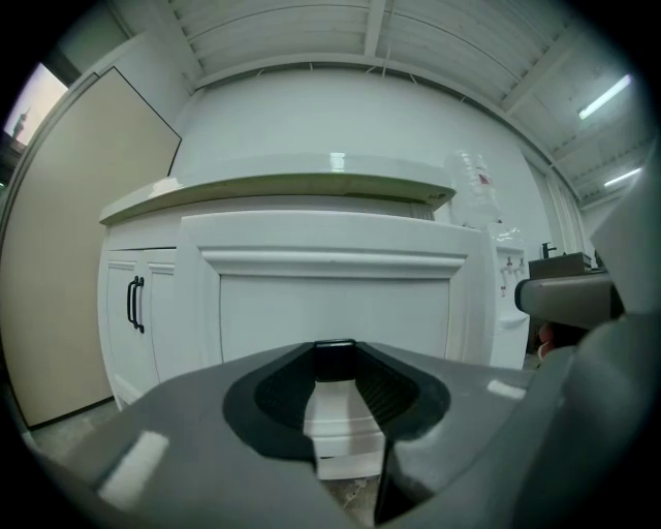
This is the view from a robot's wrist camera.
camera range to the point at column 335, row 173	21.4 centimeters
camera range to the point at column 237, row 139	82.1 centimeters
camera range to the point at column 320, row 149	80.4 centimeters
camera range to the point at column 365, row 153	80.2 centimeters
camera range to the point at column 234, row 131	83.4 centimeters
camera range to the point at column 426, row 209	26.3 centimeters
